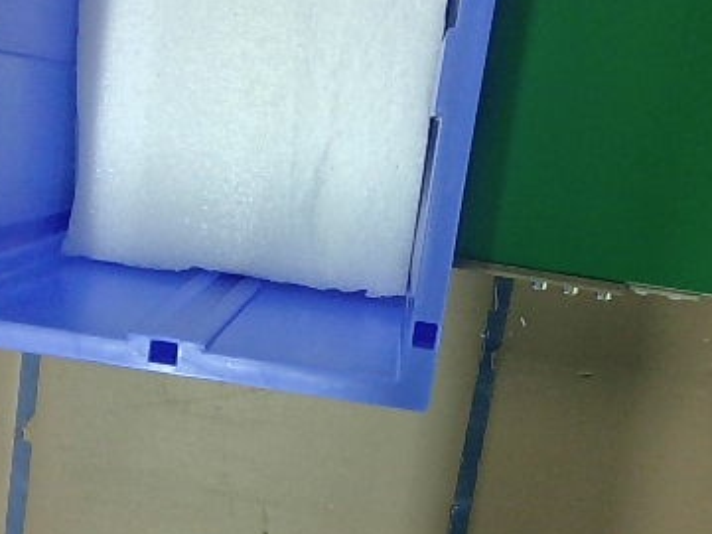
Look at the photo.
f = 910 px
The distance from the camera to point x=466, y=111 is 319 millimeters.
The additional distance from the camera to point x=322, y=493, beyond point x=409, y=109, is 70 millimeters.
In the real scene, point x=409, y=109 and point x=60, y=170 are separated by 167 millimeters, point to point.
